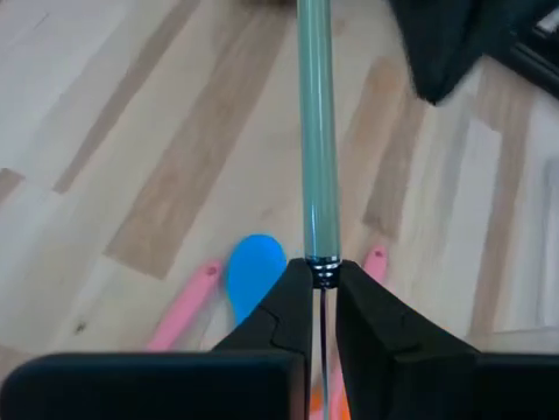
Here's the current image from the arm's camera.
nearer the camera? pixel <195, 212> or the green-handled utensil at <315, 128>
It looks like the green-handled utensil at <315, 128> is nearer.
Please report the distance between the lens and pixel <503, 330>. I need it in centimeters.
Roughly 34.9cm from the viewpoint.
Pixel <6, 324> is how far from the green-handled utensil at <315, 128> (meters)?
Estimated: 0.249m.
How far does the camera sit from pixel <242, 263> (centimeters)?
Looks like 28.2cm.
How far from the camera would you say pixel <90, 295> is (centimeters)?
Its depth is about 26.0cm.
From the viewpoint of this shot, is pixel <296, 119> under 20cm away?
Nope
